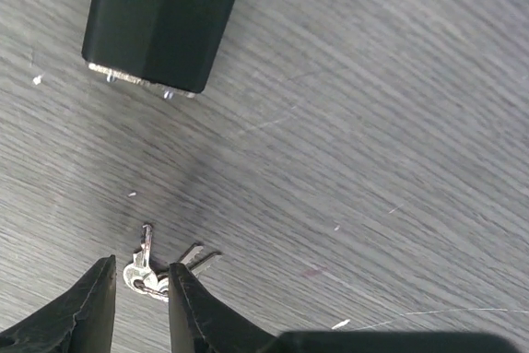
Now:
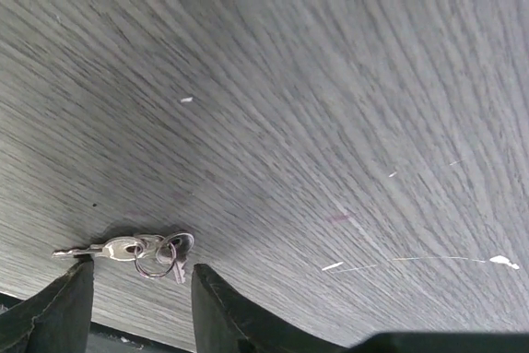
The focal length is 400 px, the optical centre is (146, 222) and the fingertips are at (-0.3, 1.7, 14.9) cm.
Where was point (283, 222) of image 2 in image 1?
[259, 281]
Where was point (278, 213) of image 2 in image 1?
[250, 273]
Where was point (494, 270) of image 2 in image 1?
out of view
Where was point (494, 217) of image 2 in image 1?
[494, 259]
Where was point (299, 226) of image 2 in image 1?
[277, 284]
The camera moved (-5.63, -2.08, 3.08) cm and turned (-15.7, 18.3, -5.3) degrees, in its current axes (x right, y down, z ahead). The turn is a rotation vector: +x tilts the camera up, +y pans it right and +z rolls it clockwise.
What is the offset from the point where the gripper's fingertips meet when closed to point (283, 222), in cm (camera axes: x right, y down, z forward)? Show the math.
In image 1: (259, 281)
Lens distortion: small
Corrected for the turn = (259, 281) rotated by (15.7, -18.3, 5.3) degrees = (127, 174)
Shift in x = 127 - 283 = -156 px
Pixels from centre = 127 - 146 = -19 px
Depth = (focal length * move right - pixels from centre * move ahead) / shift = (400 * (-5.63) - (-19) * 3.08) / (-156) = (-2252 - (-58.52)) / (-156) = -2193.48 / (-156) = 14.1 cm
Right of the camera = (x - centre x) * depth / focal length = (283 - 146) * 14.1 / 400 = 4.8 cm
Down from the camera = (y - centre y) * depth / focal length = (222 - 222) * 14.1 / 400 = 0.0 cm
Offset = (right, down, depth) - fingertips = (4.8, 0.0, 14.1) - (-0.3, 1.7, 14.9) = (5.1, -1.7, -0.8) cm
Between the fingers? no
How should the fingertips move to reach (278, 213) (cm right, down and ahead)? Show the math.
In image 1: (250, 273)
Lens distortion: small
Corrected for the turn = (250, 273) rotated by (15.7, -18.3, 5.3) degrees = (119, 165)
Shift in x = 119 - 278 = -159 px
Pixels from centre = 119 - 146 = -27 px
Depth = (focal length * move right - pixels from centre * move ahead) / shift = (400 * (-5.63) - (-27) * 3.08) / (-159) = (-2252 - (-83.16)) / (-159) = -2168.84 / (-159) = 13.6 cm
Right of the camera = (x - centre x) * depth / focal length = (278 - 146) * 13.6 / 400 = 4.5 cm
Down from the camera = (y - centre y) * depth / focal length = (213 - 222) * 13.6 / 400 = -0.3 cm
Offset = (right, down, depth) - fingertips = (4.5, -0.3, 13.6) - (-0.3, 1.7, 14.9) = (4.8, -2.0, -1.3) cm
Between the fingers? no
